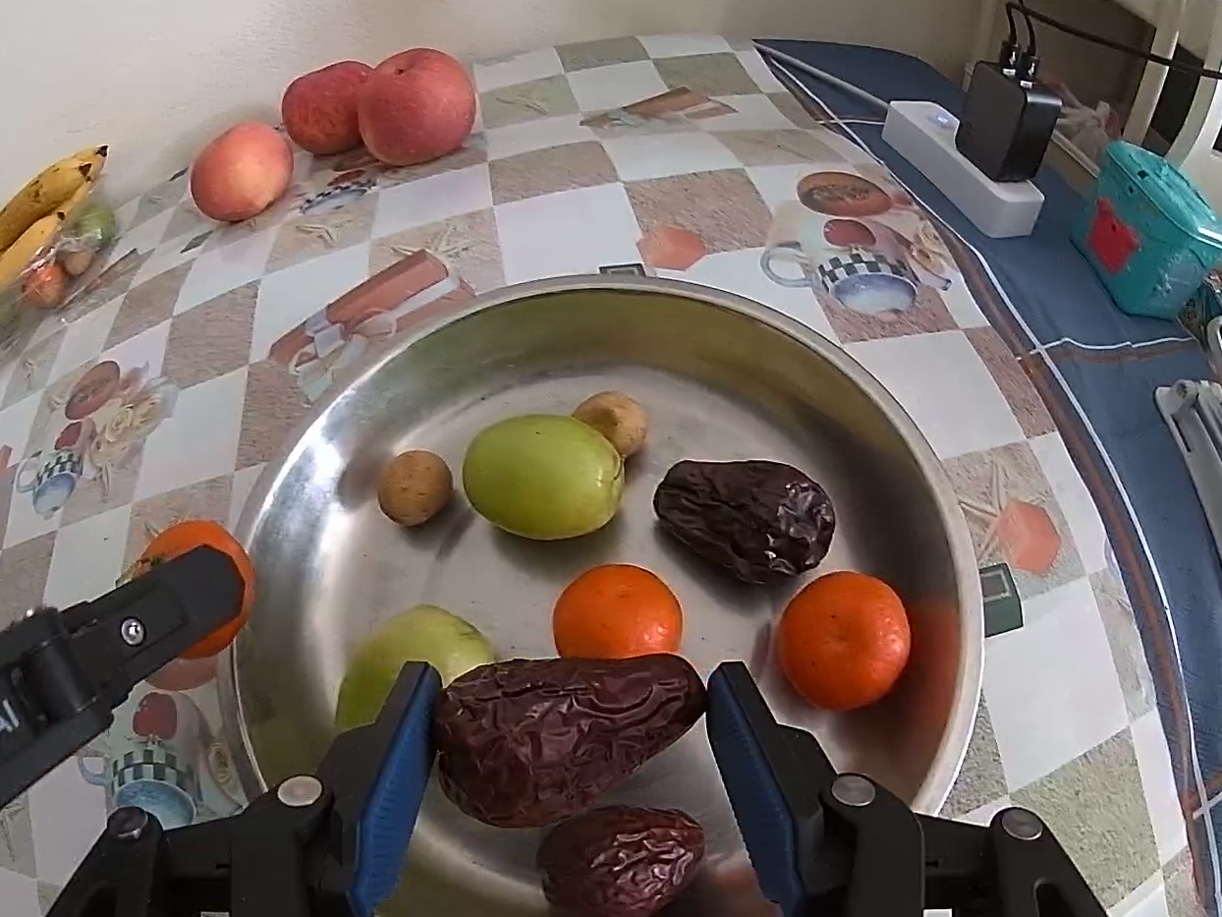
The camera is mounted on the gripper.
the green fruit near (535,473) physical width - 2.0 inches
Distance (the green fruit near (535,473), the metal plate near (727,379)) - 3.4 inches
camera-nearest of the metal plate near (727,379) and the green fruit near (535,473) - The green fruit
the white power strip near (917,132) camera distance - 10.6 inches
